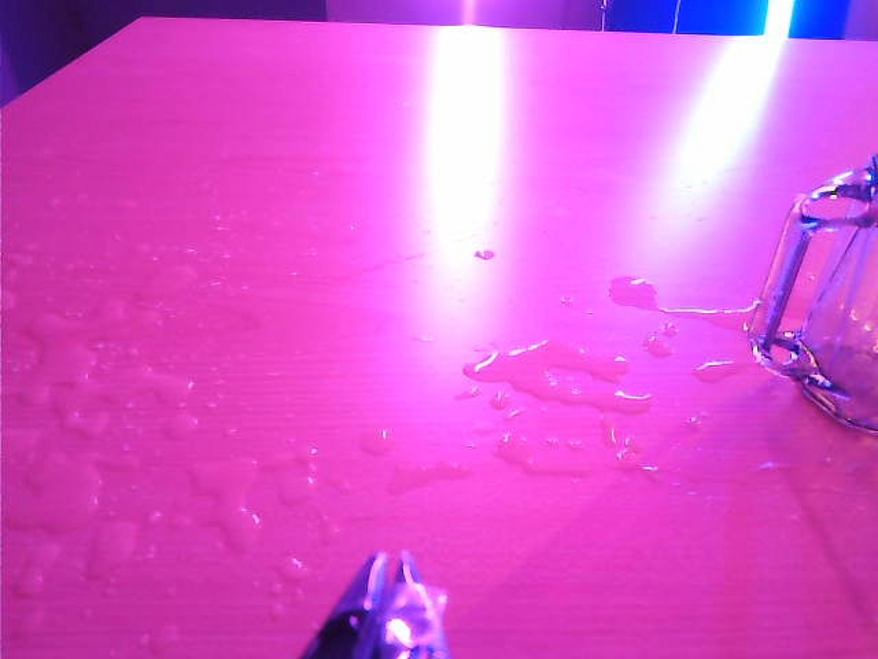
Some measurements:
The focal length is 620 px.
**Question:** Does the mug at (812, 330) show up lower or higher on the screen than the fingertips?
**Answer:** In the camera image, the mug at (812, 330) appears higher than the fingertips.

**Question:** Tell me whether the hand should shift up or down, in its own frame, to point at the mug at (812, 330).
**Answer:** The gripper should go down.

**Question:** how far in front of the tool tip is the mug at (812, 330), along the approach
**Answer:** 18.1 cm from the fingertips.

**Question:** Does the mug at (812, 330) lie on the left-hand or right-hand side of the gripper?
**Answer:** I'd say right.

